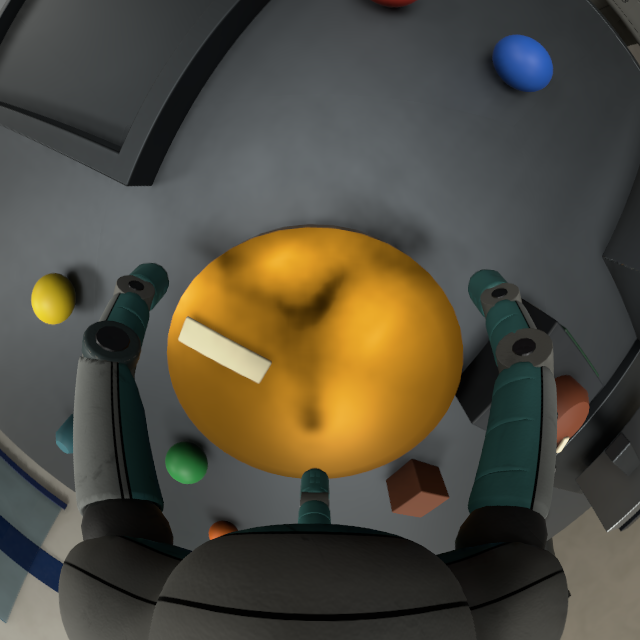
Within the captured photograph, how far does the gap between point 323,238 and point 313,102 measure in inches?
4.05

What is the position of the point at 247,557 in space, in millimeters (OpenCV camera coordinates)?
(-8, 25, 22)

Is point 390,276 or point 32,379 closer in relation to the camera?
point 390,276

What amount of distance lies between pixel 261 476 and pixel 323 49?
1.405 feet

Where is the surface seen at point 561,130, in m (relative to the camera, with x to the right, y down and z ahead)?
(0.218, -0.171, 0.152)

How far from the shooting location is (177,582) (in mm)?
19

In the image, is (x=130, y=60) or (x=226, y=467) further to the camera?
(x=226, y=467)

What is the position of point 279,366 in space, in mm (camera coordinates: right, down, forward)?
(-29, 33, 200)

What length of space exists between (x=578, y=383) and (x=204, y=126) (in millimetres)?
370

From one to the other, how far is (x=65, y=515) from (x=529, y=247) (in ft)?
8.60

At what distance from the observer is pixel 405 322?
0.19m

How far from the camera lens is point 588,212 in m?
0.18

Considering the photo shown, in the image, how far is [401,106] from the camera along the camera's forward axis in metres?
0.16

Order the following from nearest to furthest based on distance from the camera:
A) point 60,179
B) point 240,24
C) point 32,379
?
point 240,24 < point 60,179 < point 32,379

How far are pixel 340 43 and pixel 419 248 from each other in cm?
17.1

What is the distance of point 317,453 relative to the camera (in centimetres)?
24.0

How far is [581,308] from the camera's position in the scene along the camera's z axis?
0.22 meters

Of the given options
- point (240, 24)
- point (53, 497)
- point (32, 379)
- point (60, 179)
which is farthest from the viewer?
point (53, 497)

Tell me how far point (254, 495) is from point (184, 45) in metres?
0.47

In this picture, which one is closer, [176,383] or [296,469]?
[176,383]

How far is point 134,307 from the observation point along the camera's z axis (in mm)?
99

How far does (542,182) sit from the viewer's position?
0.574ft

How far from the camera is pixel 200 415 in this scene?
0.22m
